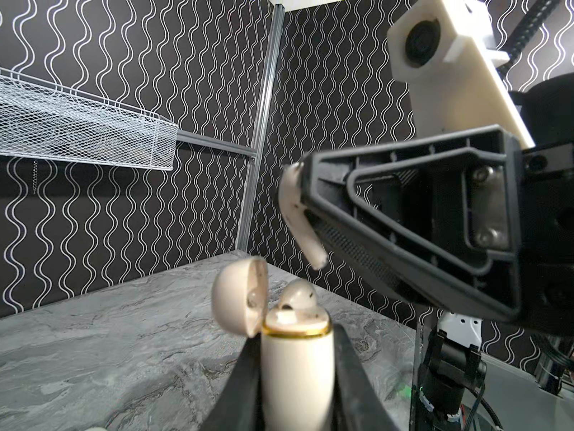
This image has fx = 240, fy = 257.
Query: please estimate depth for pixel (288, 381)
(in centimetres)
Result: 6.7
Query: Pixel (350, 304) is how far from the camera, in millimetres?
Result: 786
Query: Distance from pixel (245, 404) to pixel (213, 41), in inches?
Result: 36.6
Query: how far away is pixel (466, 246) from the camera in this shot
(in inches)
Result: 3.3
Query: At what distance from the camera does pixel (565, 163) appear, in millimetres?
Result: 80
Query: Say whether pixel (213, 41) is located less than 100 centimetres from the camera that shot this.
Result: Yes.
